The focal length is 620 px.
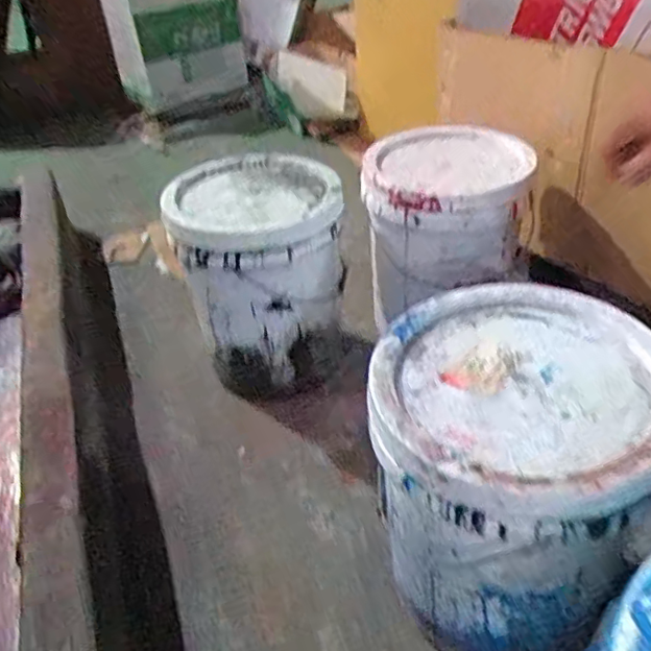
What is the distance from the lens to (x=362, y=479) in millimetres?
1018

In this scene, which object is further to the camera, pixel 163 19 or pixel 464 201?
pixel 163 19

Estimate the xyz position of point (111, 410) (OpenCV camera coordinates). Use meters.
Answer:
(-0.370, 0.147, 1.074)

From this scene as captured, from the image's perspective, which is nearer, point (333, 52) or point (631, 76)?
point (631, 76)

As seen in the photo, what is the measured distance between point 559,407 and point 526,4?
34.35 inches

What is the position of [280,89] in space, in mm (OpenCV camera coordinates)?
(-158, -822, 2166)

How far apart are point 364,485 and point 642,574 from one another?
576 millimetres

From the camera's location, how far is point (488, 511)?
548 mm

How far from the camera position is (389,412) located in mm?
621

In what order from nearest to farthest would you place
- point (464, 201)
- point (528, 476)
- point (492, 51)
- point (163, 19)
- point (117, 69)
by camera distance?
1. point (528, 476)
2. point (464, 201)
3. point (492, 51)
4. point (163, 19)
5. point (117, 69)

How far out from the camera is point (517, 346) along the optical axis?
679 mm

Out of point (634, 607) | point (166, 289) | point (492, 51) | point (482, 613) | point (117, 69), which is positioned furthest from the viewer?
point (117, 69)

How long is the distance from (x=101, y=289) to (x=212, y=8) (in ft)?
4.28

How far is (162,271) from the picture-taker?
1664 millimetres

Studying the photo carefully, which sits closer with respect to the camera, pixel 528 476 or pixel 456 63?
pixel 528 476

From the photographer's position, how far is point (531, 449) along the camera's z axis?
0.57m

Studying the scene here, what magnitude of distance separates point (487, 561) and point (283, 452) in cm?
52.7

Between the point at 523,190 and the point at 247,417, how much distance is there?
2.069ft

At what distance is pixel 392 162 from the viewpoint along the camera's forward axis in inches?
44.80

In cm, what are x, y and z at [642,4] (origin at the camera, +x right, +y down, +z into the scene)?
(49.0, -49.6, 96.3)

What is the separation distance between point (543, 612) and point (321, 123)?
203.8 centimetres

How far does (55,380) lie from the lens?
97.1cm

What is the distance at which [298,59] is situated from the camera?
87.60 inches
